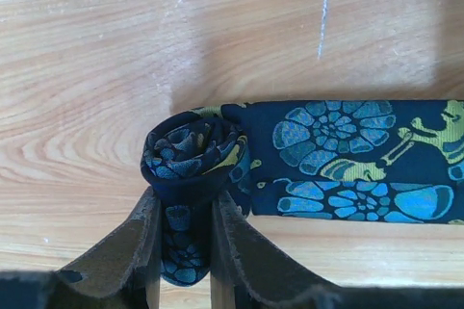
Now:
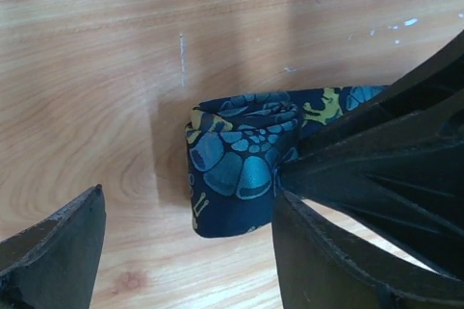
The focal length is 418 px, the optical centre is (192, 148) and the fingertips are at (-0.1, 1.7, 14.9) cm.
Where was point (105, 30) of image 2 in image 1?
out of view
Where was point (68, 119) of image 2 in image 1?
[189, 79]
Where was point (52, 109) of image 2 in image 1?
[171, 66]
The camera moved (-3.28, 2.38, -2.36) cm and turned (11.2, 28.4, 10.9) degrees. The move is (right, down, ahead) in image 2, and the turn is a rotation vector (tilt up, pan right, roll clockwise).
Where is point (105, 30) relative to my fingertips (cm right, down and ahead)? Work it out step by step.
Same point in image 1: out of view, so can't triangulate
Estimated depth ≈ 16.6 cm
Right of the camera = (x − centre x) × depth ÷ focal length = (105 − 192) × 16.6 ÷ 418 = -3.5 cm
Down from the camera = (y − centre y) × depth ÷ focal length = (30 − 148) × 16.6 ÷ 418 = -4.7 cm
Offset = (right, down, depth) − fingertips = (-3.5, -4.7, 16.6) − (-0.1, 1.7, 14.9) = (-3.4, -6.4, 1.7) cm
If I closed now, would that point be between the fingertips? no
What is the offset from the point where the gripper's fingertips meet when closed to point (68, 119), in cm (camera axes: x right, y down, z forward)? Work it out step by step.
Same point in image 1: (189, 79)
Lens distortion: small
Corrected for the turn = (189, 79) rotated by (-11.2, -28.4, -10.9) degrees = (-43, 183)
Parallax in x = -43 − 68 = -111 px
Pixels from centre = -43 − 192 = -235 px
Depth = (focal length × move right − pixels from centre × move ahead) ÷ parallax = (418 × (-3.28) − (-235) × (-2.36)) ÷ (-111) = (-1371.04 − 554.6) ÷ (-111) = -1925.64 ÷ (-111) = 17.3 cm
Right of the camera = (x − centre x) × depth ÷ focal length = (68 − 192) × 17.3 ÷ 418 = -5.1 cm
Down from the camera = (y − centre y) × depth ÷ focal length = (119 − 148) × 17.3 ÷ 418 = -1.2 cm
Offset = (right, down, depth) − fingertips = (-5.1, -1.2, 17.3) − (-0.1, 1.7, 14.9) = (-5.0, -2.9, 2.4) cm
If I closed now, would that point be between the fingertips? no
